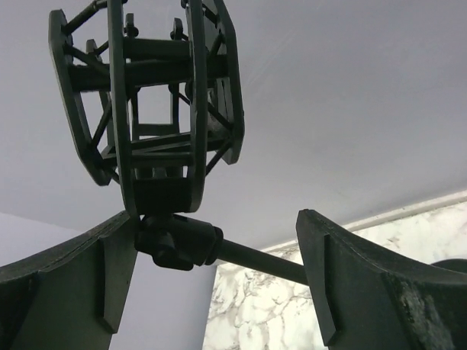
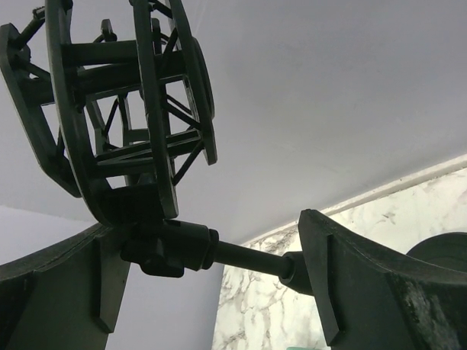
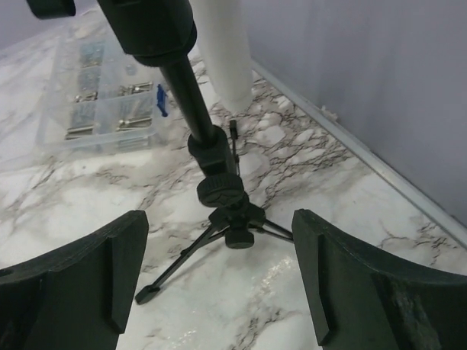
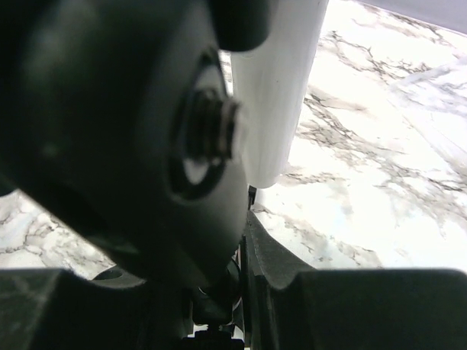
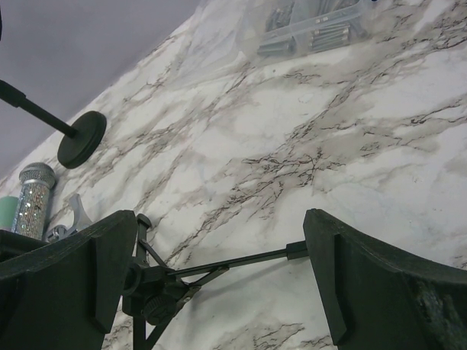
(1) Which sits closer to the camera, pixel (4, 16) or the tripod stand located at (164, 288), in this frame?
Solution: tripod stand located at (164, 288)
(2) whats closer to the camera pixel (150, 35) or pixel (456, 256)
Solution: pixel (456, 256)
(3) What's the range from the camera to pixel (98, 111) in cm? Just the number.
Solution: 54
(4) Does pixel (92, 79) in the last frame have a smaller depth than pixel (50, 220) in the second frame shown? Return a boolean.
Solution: true
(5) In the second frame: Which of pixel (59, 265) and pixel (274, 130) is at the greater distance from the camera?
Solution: pixel (274, 130)
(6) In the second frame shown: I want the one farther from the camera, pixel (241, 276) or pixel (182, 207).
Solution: pixel (241, 276)
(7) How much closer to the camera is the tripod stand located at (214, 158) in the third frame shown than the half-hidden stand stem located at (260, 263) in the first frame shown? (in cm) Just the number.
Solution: 3
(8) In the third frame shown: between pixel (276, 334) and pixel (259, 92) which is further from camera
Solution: pixel (259, 92)
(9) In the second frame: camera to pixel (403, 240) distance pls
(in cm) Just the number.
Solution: 28
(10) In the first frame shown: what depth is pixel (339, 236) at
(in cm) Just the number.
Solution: 10
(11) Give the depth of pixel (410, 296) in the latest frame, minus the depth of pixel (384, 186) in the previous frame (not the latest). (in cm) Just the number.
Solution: -23
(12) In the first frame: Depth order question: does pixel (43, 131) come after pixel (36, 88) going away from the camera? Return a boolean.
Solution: true
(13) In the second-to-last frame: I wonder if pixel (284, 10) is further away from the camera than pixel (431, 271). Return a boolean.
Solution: true
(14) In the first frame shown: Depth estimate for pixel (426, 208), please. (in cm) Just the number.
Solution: 33
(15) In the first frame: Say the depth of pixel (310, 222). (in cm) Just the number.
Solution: 13
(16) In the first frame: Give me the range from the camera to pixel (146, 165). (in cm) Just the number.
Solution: 10
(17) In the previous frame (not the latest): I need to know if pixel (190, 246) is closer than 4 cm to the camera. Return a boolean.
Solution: false
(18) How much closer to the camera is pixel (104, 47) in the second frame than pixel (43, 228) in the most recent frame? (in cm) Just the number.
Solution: 34
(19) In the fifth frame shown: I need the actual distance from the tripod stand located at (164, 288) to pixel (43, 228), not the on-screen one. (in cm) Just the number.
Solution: 32
